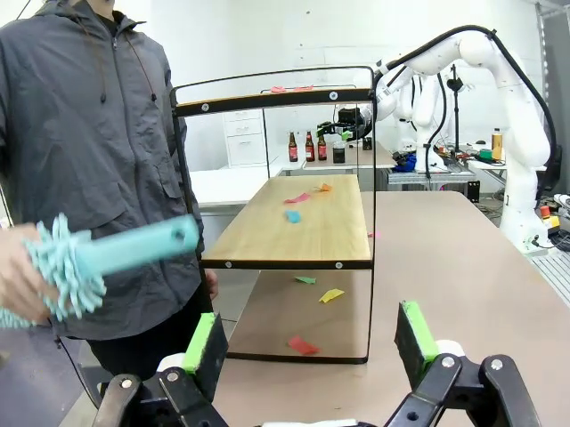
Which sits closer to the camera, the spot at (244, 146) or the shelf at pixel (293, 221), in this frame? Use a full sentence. Depth-wise, of the spot at (244, 146) and the shelf at pixel (293, 221), the nearer is the shelf at pixel (293, 221).
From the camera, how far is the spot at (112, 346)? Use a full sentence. Relative to the camera, the spot at (112, 346) sits at a depth of 52 cm.
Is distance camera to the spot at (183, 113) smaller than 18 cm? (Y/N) N
